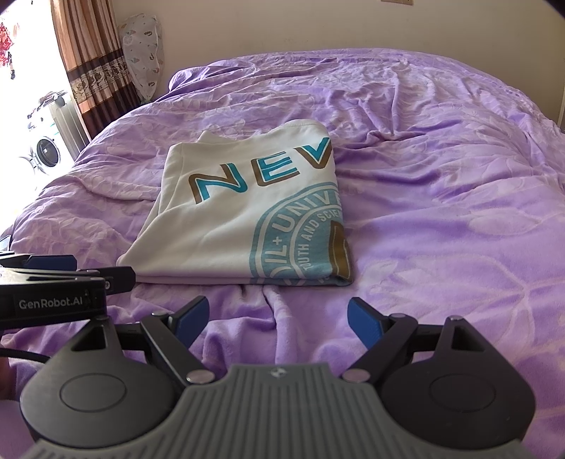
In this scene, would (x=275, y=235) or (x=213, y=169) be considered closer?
(x=275, y=235)

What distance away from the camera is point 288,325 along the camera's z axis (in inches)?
7.91

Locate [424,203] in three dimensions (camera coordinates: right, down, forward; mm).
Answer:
(167, -38, 272)

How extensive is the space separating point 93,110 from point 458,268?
1.927 m

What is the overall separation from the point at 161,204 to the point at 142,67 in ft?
6.576

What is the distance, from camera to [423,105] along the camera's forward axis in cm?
51.1

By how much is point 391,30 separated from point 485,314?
216.5 centimetres

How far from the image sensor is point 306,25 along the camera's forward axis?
1.487 metres

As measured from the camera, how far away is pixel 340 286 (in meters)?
0.233

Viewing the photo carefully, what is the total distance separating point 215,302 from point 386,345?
19.8 cm

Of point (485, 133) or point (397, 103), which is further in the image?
point (397, 103)

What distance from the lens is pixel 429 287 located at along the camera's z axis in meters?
0.173

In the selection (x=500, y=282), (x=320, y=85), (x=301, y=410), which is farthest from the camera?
(x=320, y=85)

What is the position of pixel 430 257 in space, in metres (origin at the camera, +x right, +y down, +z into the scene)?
(0.126, 0.018, 0.196)

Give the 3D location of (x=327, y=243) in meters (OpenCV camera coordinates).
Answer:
(0.047, 0.007, 0.257)

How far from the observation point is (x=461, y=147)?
32.5 centimetres

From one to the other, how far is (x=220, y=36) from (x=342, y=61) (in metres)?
1.262

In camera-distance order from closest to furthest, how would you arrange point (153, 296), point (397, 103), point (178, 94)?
1. point (153, 296)
2. point (397, 103)
3. point (178, 94)

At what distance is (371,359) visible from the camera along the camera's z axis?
0.206ft

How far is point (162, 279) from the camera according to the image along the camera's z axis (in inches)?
10.40

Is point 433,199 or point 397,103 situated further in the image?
point 397,103

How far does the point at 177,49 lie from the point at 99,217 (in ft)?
6.715

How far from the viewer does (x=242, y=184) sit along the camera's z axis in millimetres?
337
